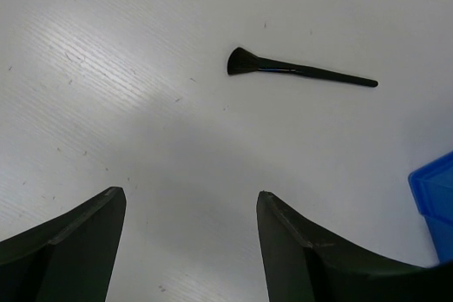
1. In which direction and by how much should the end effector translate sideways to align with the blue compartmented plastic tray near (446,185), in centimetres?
26.2 centimetres right, roughly.
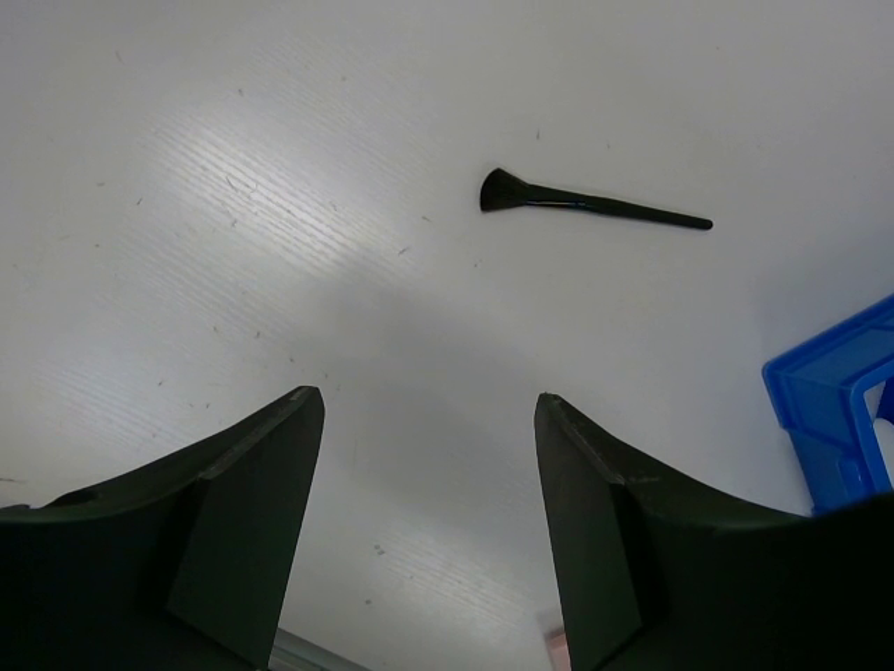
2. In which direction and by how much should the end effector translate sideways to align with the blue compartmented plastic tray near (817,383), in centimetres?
25.7 centimetres right, roughly.
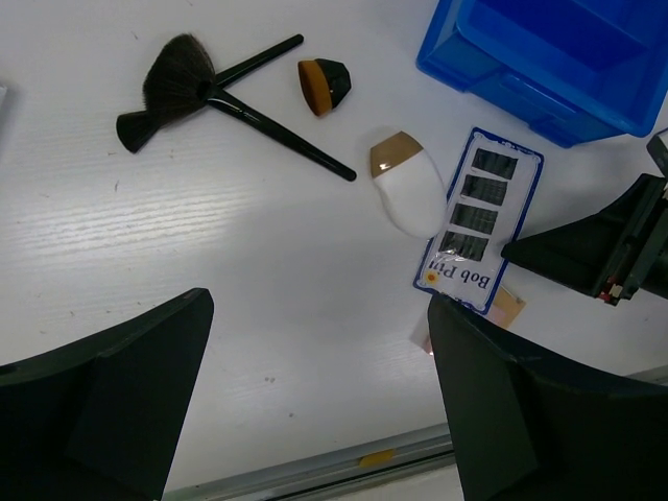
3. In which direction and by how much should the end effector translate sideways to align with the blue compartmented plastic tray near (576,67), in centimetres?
25.2 centimetres right, roughly.
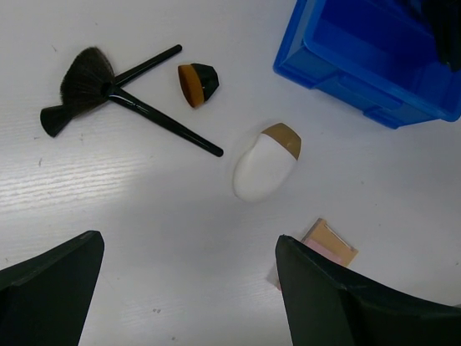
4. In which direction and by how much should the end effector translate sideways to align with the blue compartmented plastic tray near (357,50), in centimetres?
20.0 centimetres right, roughly.
